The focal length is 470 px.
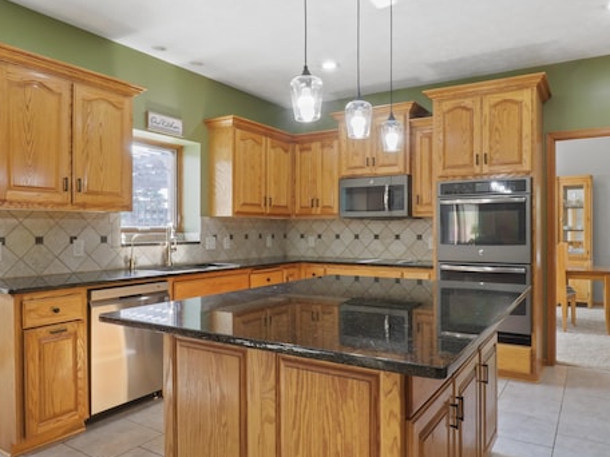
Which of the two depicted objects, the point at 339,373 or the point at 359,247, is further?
the point at 359,247

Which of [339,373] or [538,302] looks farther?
[538,302]

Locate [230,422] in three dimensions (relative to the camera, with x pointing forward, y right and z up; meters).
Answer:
(1.60, -0.25, -0.67)

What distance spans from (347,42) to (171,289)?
7.69 feet

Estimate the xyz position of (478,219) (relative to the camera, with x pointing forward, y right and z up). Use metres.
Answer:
(3.98, 1.46, 0.07)

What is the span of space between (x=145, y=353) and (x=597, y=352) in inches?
171

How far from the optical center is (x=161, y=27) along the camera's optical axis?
3466mm

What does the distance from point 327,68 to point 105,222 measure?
7.82 feet

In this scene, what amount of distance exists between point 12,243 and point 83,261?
53 centimetres

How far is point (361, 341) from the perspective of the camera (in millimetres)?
1326

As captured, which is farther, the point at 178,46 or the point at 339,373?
the point at 178,46

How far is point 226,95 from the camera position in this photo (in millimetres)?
4863

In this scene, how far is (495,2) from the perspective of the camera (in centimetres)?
309

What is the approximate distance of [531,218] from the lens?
3784mm

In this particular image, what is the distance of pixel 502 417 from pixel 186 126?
3.50 m

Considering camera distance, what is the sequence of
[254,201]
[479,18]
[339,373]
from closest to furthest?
[339,373], [479,18], [254,201]

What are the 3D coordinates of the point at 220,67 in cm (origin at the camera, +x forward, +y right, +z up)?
(433, -78, 147)

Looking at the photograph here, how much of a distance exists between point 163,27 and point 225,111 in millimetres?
1413

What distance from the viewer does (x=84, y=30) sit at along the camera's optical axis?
350 cm

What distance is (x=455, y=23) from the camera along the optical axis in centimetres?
343

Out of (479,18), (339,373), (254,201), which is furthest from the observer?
(254,201)

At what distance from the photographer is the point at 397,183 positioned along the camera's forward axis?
4.60 meters

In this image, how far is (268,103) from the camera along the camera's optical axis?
218 inches
